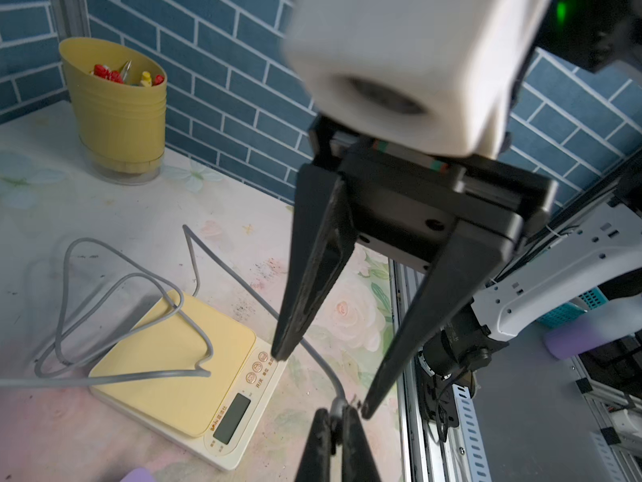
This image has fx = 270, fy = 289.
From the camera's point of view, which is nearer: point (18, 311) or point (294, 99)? Closer: point (18, 311)
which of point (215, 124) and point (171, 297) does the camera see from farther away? Point (215, 124), by depth.
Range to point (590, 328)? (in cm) Its depth is about 57.8 cm.
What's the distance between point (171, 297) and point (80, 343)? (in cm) 9.7 cm or so.
